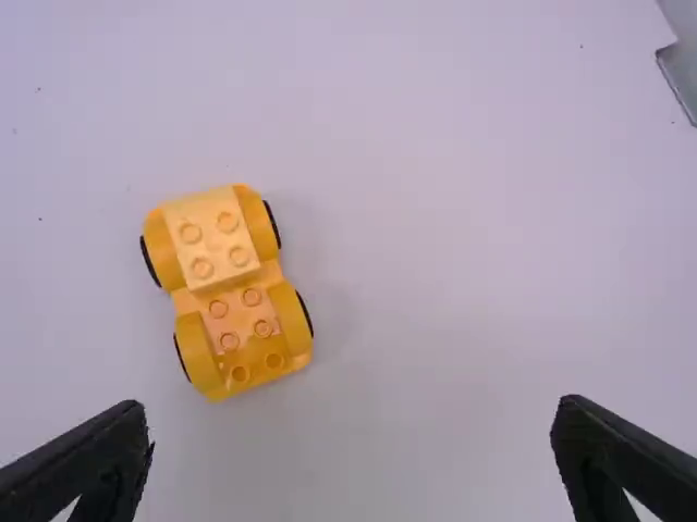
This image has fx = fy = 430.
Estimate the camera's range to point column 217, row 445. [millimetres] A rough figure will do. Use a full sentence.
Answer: Point column 217, row 445 lies at roughly 202 mm from the camera.
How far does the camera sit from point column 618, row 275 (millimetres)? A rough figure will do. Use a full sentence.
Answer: The z-distance from the camera to point column 618, row 275 is 266 mm.
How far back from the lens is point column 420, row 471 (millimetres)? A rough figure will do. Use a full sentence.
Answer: The scene depth at point column 420, row 471 is 219 mm.
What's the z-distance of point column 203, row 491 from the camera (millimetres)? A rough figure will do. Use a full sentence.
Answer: The distance between the lens and point column 203, row 491 is 197 mm.
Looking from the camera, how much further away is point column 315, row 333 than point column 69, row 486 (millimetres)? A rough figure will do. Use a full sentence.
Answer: Measured from the camera, point column 315, row 333 sits behind point column 69, row 486 by 152 mm.
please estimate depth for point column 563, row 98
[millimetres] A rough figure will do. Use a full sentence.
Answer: Seen from the camera, point column 563, row 98 lies at a depth of 286 mm.
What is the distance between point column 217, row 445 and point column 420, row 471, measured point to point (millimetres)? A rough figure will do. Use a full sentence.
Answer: The estimated distance from point column 420, row 471 to point column 217, row 445 is 103 mm.
